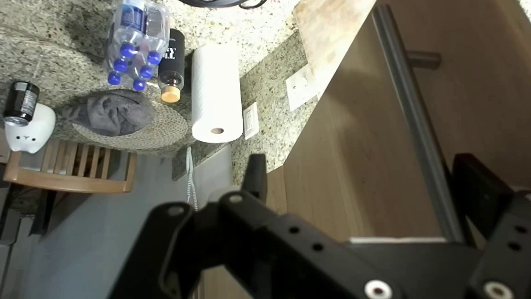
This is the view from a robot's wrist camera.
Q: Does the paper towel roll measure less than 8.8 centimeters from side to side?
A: No.
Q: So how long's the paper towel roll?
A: 32.2 centimeters.
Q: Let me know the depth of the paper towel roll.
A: 100.2 centimeters.
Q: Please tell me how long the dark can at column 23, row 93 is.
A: 12.5 centimeters.
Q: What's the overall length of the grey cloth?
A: 29.9 centimeters.
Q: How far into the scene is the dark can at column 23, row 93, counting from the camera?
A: 93.9 centimeters.
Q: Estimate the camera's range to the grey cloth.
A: 106.9 centimeters.
